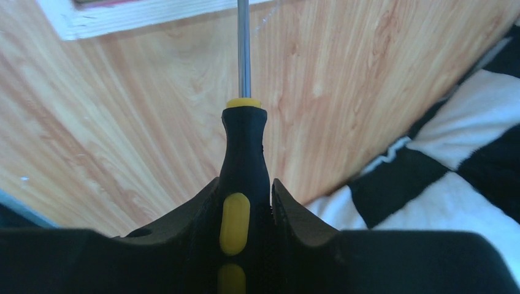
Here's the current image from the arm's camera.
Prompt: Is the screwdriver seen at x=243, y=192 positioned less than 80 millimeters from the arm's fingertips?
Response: Yes.

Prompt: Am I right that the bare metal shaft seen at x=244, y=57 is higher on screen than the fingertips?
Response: Yes.

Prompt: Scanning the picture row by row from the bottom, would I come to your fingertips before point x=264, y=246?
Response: No.

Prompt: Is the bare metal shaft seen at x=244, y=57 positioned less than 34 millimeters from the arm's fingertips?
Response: No.

